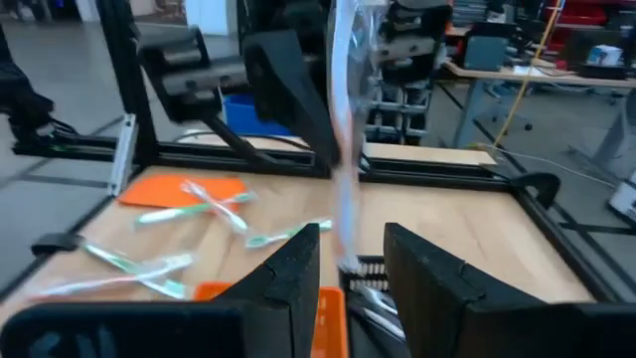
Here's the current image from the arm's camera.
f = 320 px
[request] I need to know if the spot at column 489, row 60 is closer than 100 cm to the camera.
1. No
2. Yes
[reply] 1
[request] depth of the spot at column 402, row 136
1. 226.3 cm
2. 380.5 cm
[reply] 1
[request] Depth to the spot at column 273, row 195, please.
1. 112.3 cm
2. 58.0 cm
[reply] 2
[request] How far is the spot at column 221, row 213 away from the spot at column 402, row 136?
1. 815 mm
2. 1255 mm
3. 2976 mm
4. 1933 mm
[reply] 4
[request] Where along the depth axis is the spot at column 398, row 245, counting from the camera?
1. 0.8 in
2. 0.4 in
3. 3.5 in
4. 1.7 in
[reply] 3
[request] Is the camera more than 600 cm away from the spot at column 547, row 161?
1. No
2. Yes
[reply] 1
